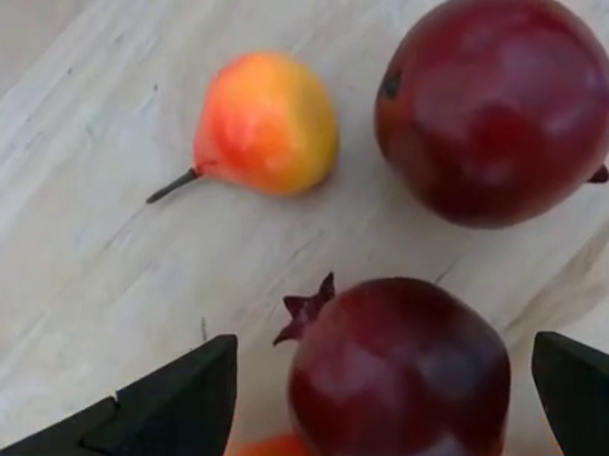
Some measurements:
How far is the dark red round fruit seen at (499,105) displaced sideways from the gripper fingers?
1.8 centimetres right
